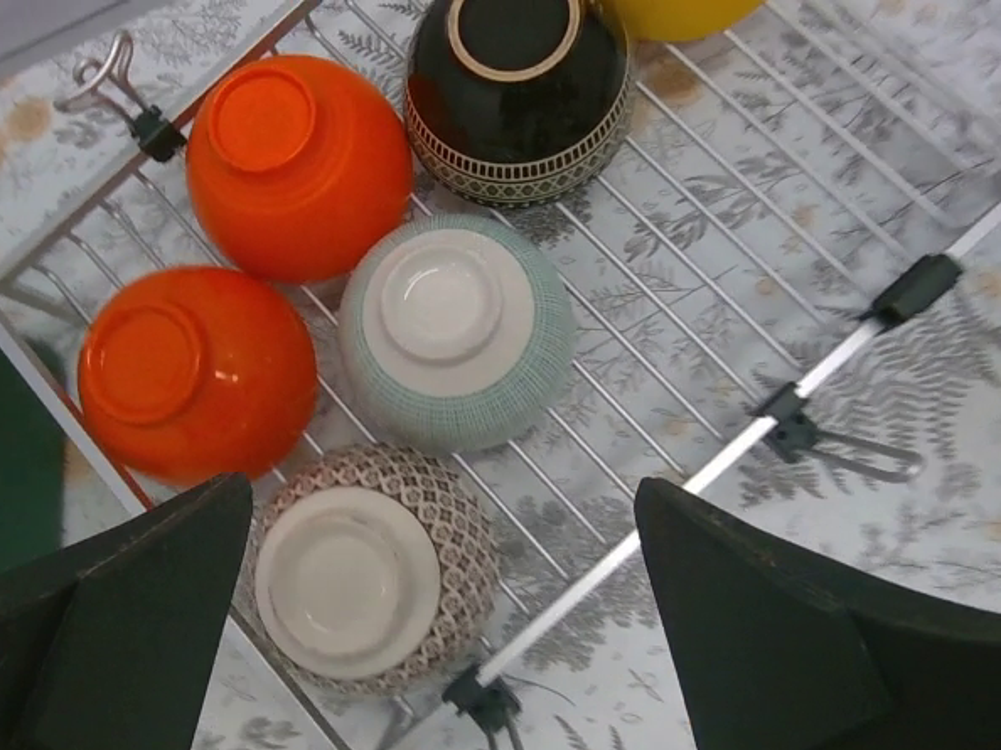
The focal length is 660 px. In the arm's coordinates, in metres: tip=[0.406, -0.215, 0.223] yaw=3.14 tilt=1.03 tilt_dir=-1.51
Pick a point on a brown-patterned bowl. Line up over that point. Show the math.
Brown-patterned bowl: at (373, 560)
Spot straight below the gripper: (482, 499)
Error right in the picture: about -0.038 m
Error up in the picture: about -0.023 m
Picture right, in the arm's axes = (cos(yaw), sin(yaw)) = (cos(3.14), sin(3.14)) = (-1.000, 0.002)
Picture up, in the arm's axes = (-sin(yaw), cos(yaw)) = (-0.002, -1.000)
Move = error right * picture right + error up * picture up = -0.038 * (-1.000, 0.002) + (-0.023) * (-0.002, -1.000) = (0.038, 0.023) m
Target = tip + move = (0.406, -0.215) + (0.038, 0.023) = (0.444, -0.192) m
Length of the move = sqrt(0.038^2 + 0.023^2) = 0.044 m
Lined up before the move (within 0.02 m)? 0.044 >= 0.02, so no
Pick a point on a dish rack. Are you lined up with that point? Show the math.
Dish rack: at (942, 206)
Spot straight below the gripper: (482, 499)
Error right in the picture: about 0.236 m
Error up in the picture: about 0.150 m
Picture right, in the arm's axes = (cos(yaw), sin(yaw)) = (cos(3.14), sin(3.14)) = (-1.000, 0.002)
Picture up, in the arm's axes = (-sin(yaw), cos(yaw)) = (-0.002, -1.000)
Move = error right * picture right + error up * picture up = 0.236 * (-1.000, 0.002) + 0.150 * (-0.002, -1.000) = (-0.236, -0.150) m
Target = tip + move = (0.406, -0.215) + (-0.236, -0.150) = (0.170, -0.365) m
Length of the move = sqrt((-0.236)^2 + (-0.150)^2) = 0.280 m
Lined up (within 0.02 m)? 0.280 >= 0.02, so no
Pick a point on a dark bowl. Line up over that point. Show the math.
Dark bowl: at (519, 96)
Spot straight below the gripper: (482, 499)
Error right in the picture: about 0.020 m
Error up in the picture: about 0.161 m
Picture right, in the arm's axes = (cos(yaw), sin(yaw)) = (cos(3.14), sin(3.14)) = (-1.000, 0.002)
Picture up, in the arm's axes = (-sin(yaw), cos(yaw)) = (-0.002, -1.000)
Move = error right * picture right + error up * picture up = 0.020 * (-1.000, 0.002) + 0.161 * (-0.002, -1.000) = (-0.020, -0.161) m
Target = tip + move = (0.406, -0.215) + (-0.020, -0.161) = (0.386, -0.376) m
Length of the move = sqrt((-0.020)^2 + (-0.161)^2) = 0.162 m
Lined up before the move (within 0.02 m)? 0.162 >= 0.02, so no
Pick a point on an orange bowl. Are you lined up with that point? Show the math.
Orange bowl: at (299, 150)
Spot straight below the gripper: (482, 499)
Error right in the picture: about -0.072 m
Error up in the picture: about 0.143 m
Picture right, in the arm's axes = (cos(yaw), sin(yaw)) = (cos(3.14), sin(3.14)) = (-1.000, 0.002)
Picture up, in the arm's axes = (-sin(yaw), cos(yaw)) = (-0.002, -1.000)
Move = error right * picture right + error up * picture up = -0.072 * (-1.000, 0.002) + 0.143 * (-0.002, -1.000) = (0.072, -0.143) m
Target = tip + move = (0.406, -0.215) + (0.072, -0.143) = (0.478, -0.358) m
Length of the move = sqrt(0.072^2 + (-0.143)^2) = 0.160 m
Lined up (within 0.02 m)? 0.160 >= 0.02, so no
